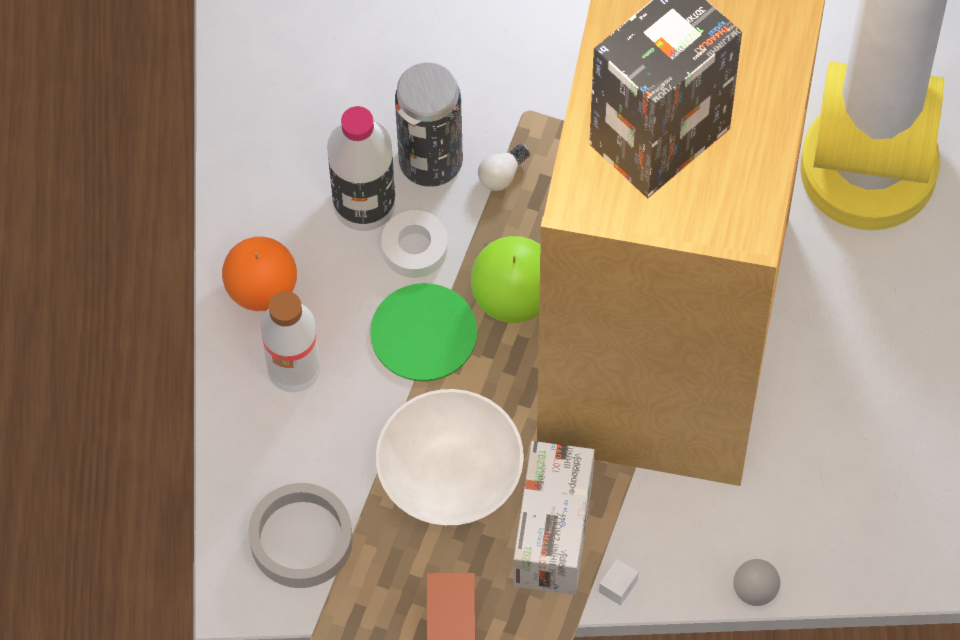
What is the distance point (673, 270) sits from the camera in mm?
2689

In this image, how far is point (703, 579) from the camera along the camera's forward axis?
3.02 meters

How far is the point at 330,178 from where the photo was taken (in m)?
3.13

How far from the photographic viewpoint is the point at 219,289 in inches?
124.19

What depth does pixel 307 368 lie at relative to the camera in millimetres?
3071

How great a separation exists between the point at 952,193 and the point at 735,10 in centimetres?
52.3

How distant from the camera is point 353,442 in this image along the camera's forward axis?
121.45 inches

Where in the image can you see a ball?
(756, 582)

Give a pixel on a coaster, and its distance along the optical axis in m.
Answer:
[423,332], 3.128 m

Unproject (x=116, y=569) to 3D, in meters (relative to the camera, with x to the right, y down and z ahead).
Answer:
(-0.431, 0.295, 3.899)

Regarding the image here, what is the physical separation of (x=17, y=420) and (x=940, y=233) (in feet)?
4.28

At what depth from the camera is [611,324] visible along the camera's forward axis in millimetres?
2804

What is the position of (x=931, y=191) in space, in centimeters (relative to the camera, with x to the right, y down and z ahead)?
(43.5, -12.4, 316.9)

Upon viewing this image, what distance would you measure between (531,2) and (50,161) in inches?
40.91

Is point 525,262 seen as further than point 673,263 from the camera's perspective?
Yes

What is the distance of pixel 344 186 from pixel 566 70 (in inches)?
11.31

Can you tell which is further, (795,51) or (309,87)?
(309,87)

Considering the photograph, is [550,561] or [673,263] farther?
[550,561]

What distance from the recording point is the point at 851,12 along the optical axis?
129.14 inches
